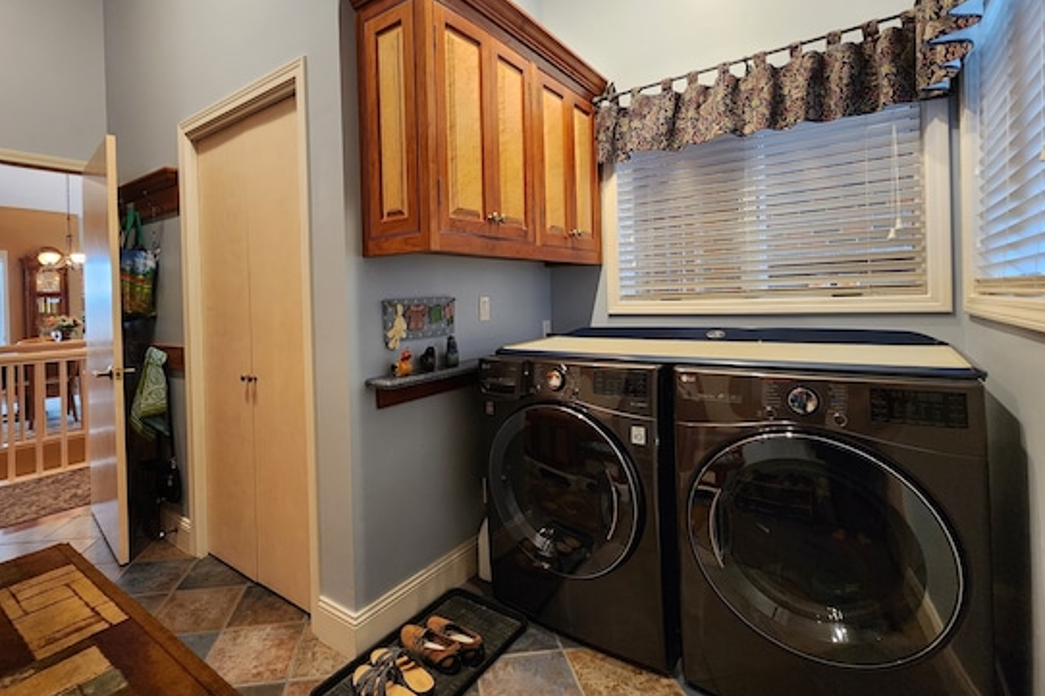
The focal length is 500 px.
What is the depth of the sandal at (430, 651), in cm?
162.9
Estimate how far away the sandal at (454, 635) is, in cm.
165.8
